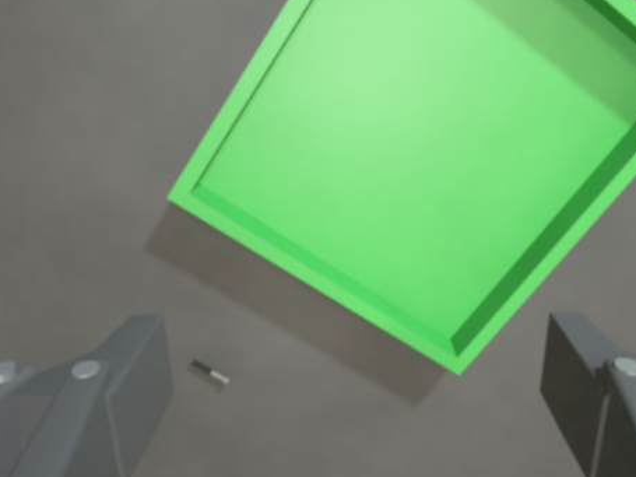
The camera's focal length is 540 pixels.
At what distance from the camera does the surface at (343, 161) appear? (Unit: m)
0.208 m.
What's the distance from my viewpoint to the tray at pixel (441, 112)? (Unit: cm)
20.0 cm.
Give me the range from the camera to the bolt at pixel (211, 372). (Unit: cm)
24.5 cm.
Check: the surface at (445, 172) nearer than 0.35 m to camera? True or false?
True.
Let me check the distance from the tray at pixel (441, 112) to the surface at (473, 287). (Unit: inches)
3.0 in.
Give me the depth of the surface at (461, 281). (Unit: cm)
22.5 cm.
